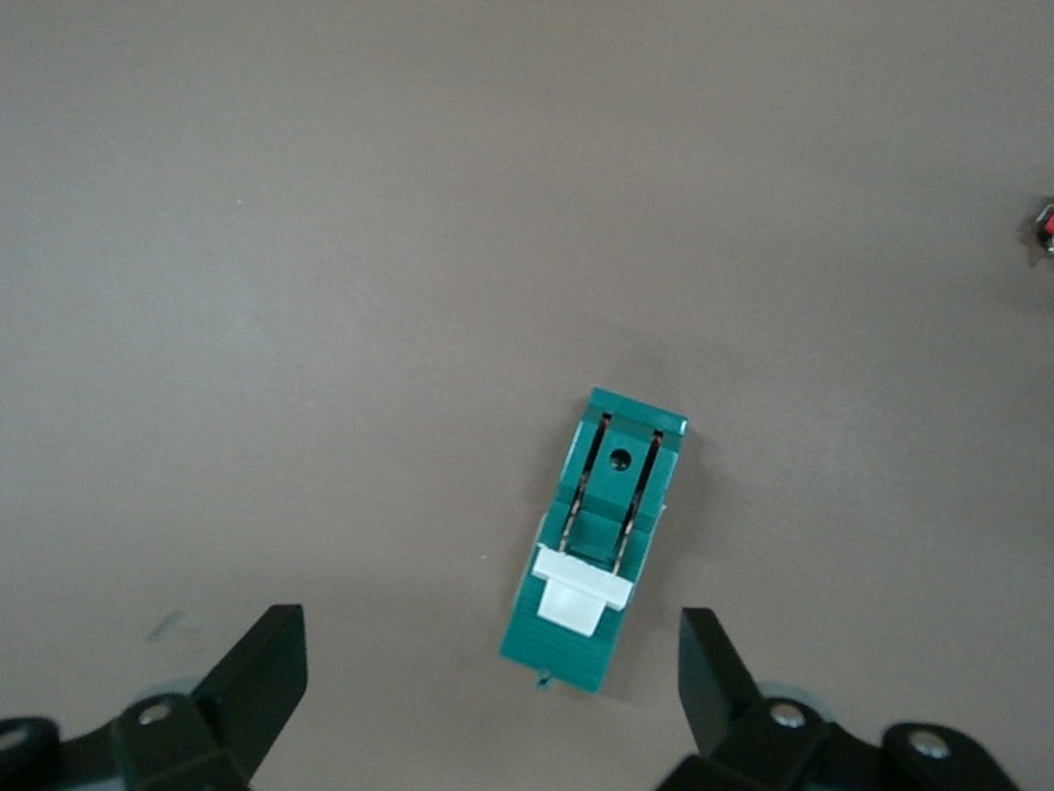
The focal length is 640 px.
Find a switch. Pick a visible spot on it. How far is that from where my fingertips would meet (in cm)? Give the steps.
Where the fingertips would meet: at (492, 644), depth ~ 16.4 cm
Switch: at (601, 546), depth ~ 25.2 cm
Forward = object depth - fingertip depth = 25.2 - 16.4 = 8.8 cm
Right of the fingertips ~ 3.8 cm
Down from the fingertips ~ -0.5 cm
Distance = sqrt(forward**2 + right**2 + down**2) = sqrt(8.8**2 + 3.8**2 + (-0.5)**2) = 9.6 cm
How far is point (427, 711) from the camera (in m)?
0.286
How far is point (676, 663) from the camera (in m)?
0.278
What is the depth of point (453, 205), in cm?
32.9
